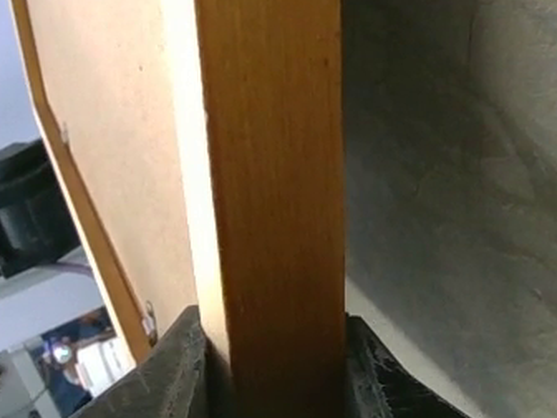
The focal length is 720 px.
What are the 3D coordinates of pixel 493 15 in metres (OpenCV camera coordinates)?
(0.036, -0.033, 0.120)

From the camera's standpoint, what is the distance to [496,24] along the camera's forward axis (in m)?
0.120

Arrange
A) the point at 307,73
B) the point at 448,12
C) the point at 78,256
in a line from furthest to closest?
the point at 78,256 → the point at 448,12 → the point at 307,73

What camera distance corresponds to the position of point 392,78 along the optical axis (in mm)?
163

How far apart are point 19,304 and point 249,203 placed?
69.3 cm

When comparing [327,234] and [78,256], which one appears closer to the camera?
[327,234]

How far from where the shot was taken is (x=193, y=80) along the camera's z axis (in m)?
0.093

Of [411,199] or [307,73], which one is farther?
[411,199]

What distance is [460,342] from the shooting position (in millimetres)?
187

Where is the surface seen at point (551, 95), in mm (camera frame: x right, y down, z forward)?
(44, -18, 115)

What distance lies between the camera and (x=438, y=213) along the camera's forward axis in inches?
6.70

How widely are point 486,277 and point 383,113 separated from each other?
0.153 ft

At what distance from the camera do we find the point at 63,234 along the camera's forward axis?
1.768 ft

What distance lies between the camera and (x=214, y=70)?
3.54 inches

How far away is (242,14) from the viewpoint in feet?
0.289

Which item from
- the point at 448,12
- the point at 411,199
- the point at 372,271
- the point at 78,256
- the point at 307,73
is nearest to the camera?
the point at 307,73

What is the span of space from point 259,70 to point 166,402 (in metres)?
0.044

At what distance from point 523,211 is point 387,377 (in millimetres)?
53

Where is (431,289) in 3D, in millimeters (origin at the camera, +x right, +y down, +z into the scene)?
(41, 21, 191)

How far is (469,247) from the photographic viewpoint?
0.162 metres

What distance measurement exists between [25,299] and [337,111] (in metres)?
0.697

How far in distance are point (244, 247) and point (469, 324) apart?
95 millimetres
